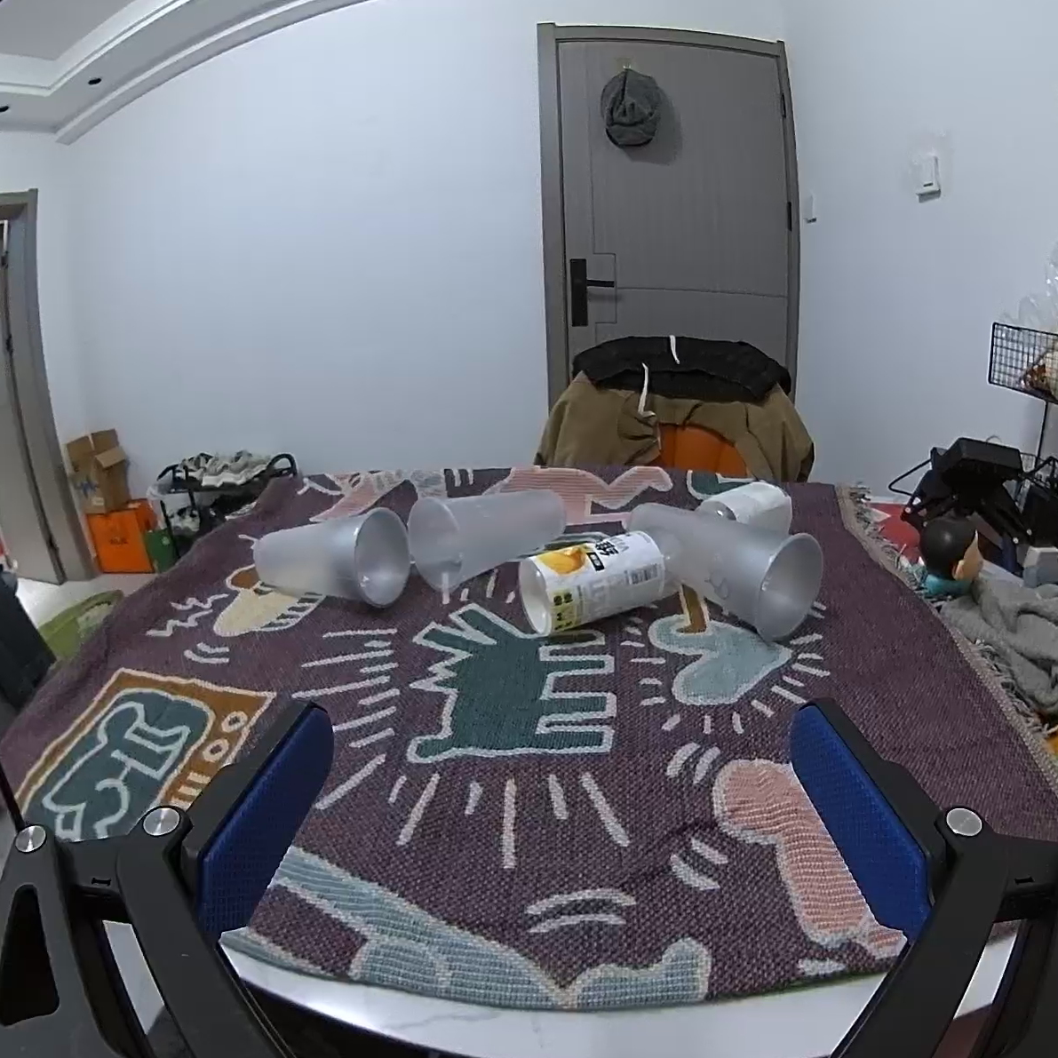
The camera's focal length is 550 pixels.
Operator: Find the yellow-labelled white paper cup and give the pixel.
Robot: (x=595, y=580)
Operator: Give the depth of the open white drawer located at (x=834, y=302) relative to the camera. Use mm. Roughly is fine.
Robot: can't see any open white drawer
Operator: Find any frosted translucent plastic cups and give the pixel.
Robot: (x=332, y=564)
